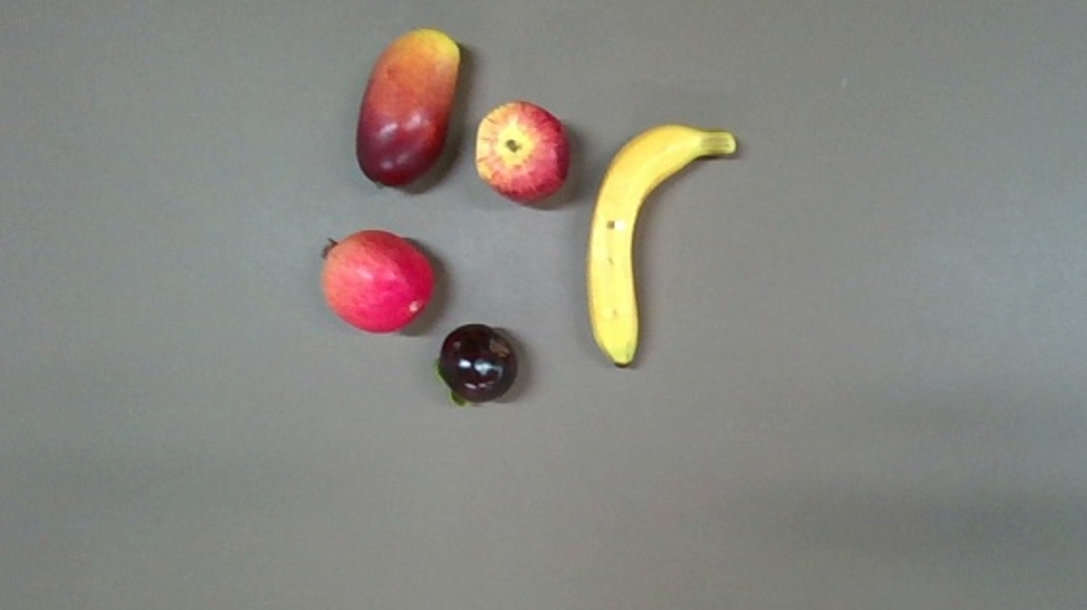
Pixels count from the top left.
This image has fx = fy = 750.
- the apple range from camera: 21 inches.
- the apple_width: 3 inches.
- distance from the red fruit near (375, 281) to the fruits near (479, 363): 4 inches.
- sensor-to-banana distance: 22 inches.
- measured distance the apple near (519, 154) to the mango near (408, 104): 4 inches.
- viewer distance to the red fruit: 21 inches.
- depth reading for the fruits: 22 inches.
